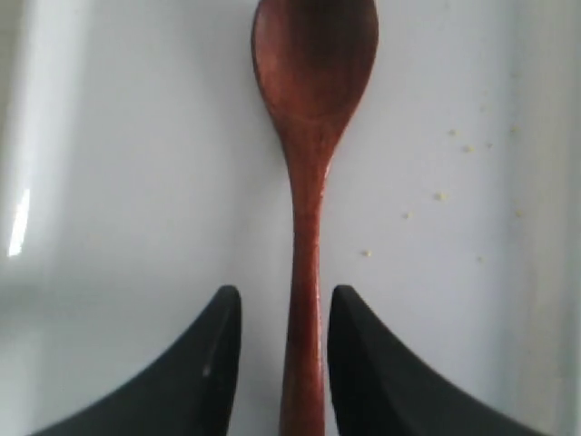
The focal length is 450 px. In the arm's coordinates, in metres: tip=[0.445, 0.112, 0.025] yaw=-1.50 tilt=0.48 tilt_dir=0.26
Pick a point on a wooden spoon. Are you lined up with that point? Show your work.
Wooden spoon: pixel (313, 45)
Spot straight below the gripper: (289, 310)
Error right in the picture ≈ 0.006 m
Error up in the picture ≈ 0.085 m
Picture right, in the arm's axes = (cos(yaw), sin(yaw)) = (cos(-1.50), sin(-1.50)) = (0.071, -0.997)
Picture up, in the arm's axes = (-sin(yaw), cos(yaw)) = (0.997, 0.071)
Move = error right * picture right + error up * picture up = 0.006 * (0.071, -0.997) + 0.085 * (0.997, 0.071) = (0.085, 0.000) m
New position = tip + move = (0.445, 0.112) + (0.085, 0.000) = (0.530, 0.112) m
Length of the move = sqrt(0.085^2 + 0.000^2) = 0.085 m
Lined up (within 0.02 m)? 0.085 >= 0.02, so no
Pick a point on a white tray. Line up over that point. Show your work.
White tray: pixel (142, 153)
Spot straight below the gripper: (289, 310)
Error right in the picture ≈ -0.056 m
Error up in the picture ≈ 0.052 m
Picture right, in the arm's axes = (cos(yaw), sin(yaw)) = (cos(-1.50), sin(-1.50)) = (0.071, -0.997)
Picture up, in the arm's axes = (-sin(yaw), cos(yaw)) = (0.997, 0.071)
Move = error right * picture right + error up * picture up = -0.056 * (0.071, -0.997) + 0.052 * (0.997, 0.071) = (0.048, 0.060) m
New position = tip + move = (0.445, 0.112) + (0.048, 0.060) = (0.493, 0.172) m
Length of the move = sqrt(0.048^2 + 0.060^2) = 0.077 m
Lined up to begin with (within 0.02 m)? 0.077 >= 0.02, so no
